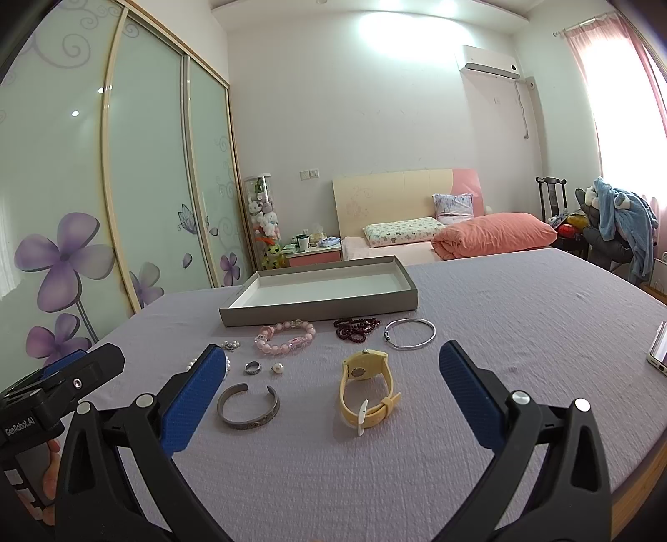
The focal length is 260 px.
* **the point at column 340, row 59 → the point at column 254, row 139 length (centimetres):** 123
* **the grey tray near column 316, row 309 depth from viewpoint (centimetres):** 39
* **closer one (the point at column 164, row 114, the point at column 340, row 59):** point at column 164, row 114
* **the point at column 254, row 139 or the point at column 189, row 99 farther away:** point at column 254, row 139
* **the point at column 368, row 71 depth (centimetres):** 200
